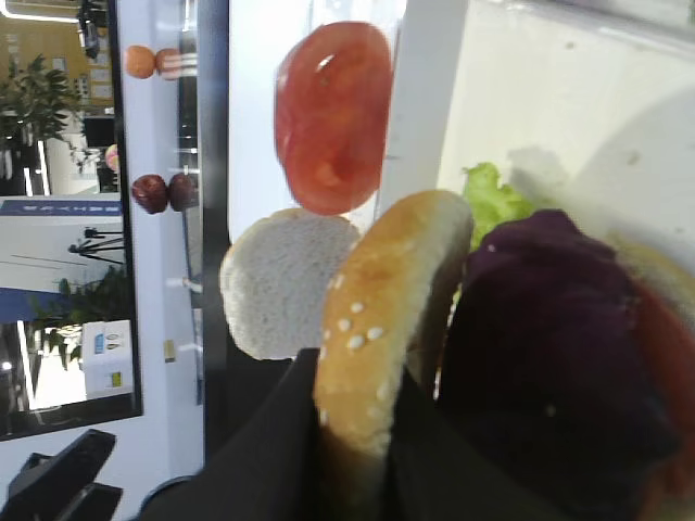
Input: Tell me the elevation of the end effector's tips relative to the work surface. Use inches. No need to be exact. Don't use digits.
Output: three inches
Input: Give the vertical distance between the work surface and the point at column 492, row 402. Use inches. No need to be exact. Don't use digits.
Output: two inches
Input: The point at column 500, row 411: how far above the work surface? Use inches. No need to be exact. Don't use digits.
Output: two inches
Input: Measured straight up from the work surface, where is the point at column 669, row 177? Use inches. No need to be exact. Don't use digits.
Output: zero inches
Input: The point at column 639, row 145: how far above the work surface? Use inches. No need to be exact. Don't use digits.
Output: zero inches
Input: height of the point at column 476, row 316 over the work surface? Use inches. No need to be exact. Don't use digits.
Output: two inches
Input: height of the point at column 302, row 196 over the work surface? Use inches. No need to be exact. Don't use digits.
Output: two inches
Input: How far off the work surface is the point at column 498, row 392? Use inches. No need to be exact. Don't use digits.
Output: two inches
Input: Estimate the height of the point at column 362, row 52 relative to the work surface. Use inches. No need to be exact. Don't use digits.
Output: one inch
